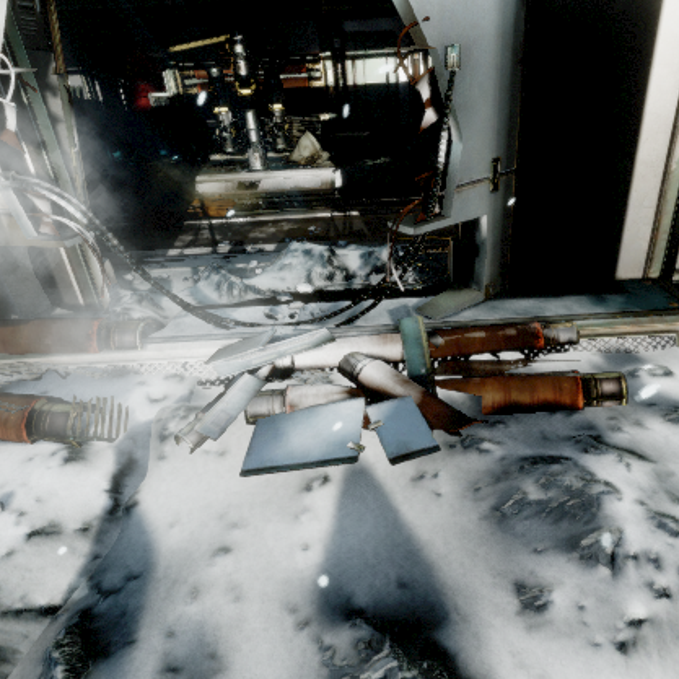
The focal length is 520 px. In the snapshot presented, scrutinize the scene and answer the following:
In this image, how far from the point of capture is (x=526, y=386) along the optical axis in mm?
3453

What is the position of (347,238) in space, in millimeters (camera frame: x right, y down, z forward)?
(161, -1548, 8064)

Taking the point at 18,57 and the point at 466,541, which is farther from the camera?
the point at 18,57

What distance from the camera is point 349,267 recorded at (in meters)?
5.49

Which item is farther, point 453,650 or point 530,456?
point 530,456

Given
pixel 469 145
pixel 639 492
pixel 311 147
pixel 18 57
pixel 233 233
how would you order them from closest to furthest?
pixel 639 492 → pixel 469 145 → pixel 18 57 → pixel 233 233 → pixel 311 147

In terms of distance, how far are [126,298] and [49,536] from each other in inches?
101

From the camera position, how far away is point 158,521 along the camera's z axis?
3.35 meters

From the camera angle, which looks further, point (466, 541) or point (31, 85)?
point (31, 85)

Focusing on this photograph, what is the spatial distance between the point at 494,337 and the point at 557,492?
170 cm

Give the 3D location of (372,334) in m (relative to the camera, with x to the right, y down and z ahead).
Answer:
(0.29, -0.04, 4.39)

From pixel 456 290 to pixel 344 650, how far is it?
10.5 feet

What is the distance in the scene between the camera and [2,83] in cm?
437

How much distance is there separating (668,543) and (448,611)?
104 centimetres

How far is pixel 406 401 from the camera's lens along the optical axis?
3.51 meters

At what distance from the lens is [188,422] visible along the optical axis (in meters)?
3.93

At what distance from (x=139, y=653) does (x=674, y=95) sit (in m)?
5.26

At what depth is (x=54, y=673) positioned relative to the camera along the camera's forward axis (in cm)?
232

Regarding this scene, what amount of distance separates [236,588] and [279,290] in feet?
9.93

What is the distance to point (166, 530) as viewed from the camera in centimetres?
328

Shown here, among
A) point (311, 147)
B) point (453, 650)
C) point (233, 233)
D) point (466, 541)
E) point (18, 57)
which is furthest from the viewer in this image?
point (311, 147)

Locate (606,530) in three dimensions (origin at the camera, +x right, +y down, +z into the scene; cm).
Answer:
(124, 88, 229)

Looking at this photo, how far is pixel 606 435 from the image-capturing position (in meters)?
3.04
